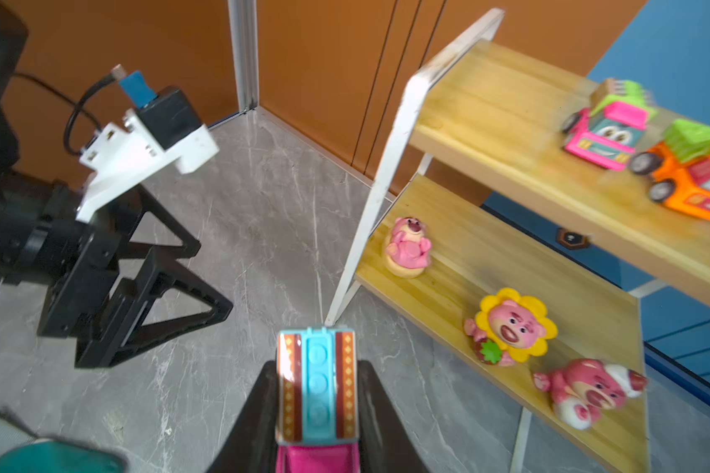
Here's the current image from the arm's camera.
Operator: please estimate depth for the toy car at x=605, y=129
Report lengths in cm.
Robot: Roughly 16.0 centimetres.
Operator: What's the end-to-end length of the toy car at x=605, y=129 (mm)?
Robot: About 53 millimetres, I think.
